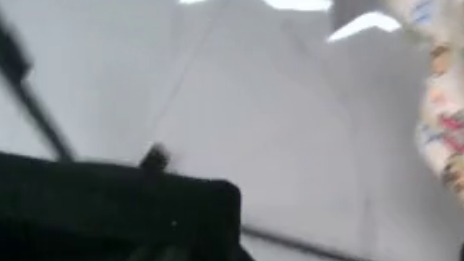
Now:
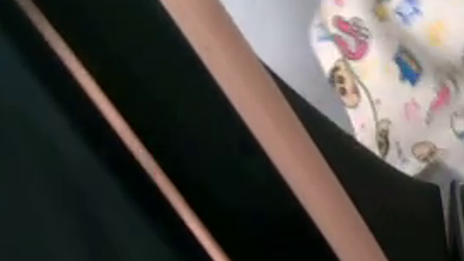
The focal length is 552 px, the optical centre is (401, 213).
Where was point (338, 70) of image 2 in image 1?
[451, 167]
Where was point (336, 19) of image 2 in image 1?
[440, 118]
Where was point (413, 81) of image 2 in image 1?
out of view
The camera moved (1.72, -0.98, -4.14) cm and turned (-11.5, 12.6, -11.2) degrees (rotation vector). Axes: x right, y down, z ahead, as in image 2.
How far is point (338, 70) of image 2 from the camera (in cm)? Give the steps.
In image 1: (451, 167)
Lens distortion: small
Corrected for the turn = (451, 167) rotated by (11.5, -12.6, 11.2) degrees = (349, 51)
Parallax in y = 51 - 70 = -19 px
Pixels from centre = 51 - 213 = -162 px
Depth = (focal length * move down - pixels from centre * move ahead) / parallax = (552 * (-0.98) - (-162) * (-4.14)) / (-19) = (-540.96 - 670.68) / (-19) = -1211.64 / (-19) = 63.8 cm
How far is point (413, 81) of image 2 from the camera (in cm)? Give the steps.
In image 1: out of view, so can't triangulate
Depth ~ 57.9 cm
